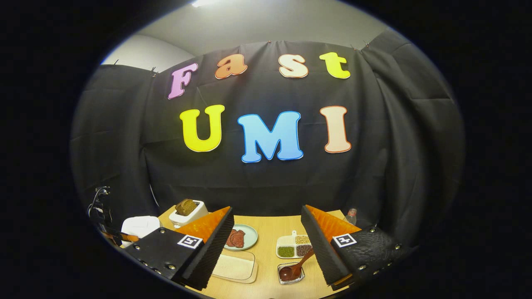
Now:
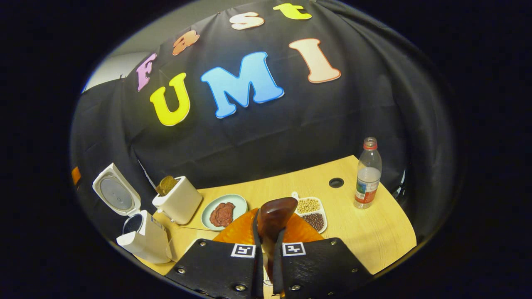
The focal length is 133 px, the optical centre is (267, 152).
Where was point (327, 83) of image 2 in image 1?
[338, 154]
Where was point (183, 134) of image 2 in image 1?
[204, 161]
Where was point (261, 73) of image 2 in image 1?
[290, 134]
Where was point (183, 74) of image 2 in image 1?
[222, 107]
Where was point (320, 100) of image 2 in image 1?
[328, 166]
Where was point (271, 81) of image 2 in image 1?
[296, 143]
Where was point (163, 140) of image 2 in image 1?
[181, 159]
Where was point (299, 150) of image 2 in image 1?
[299, 199]
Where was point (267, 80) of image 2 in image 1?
[293, 142]
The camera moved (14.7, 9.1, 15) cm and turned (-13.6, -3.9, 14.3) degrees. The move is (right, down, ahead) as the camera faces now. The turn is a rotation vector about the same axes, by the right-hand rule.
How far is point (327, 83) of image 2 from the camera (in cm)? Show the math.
Match in image 1: (338, 154)
Lens distortion: too large to triangulate
Depth by eye ≈ 46.6 cm
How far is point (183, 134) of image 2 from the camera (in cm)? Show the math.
Match in image 1: (204, 161)
Lens distortion: too large to triangulate
Depth by eye ≈ 61.8 cm
